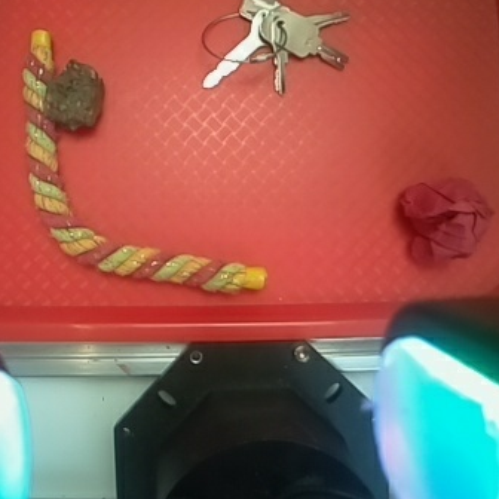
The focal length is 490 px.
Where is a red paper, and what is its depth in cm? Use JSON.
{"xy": [443, 223], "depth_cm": 25.5}
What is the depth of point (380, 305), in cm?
28.5
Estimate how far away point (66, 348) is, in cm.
28.7
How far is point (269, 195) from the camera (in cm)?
29.5
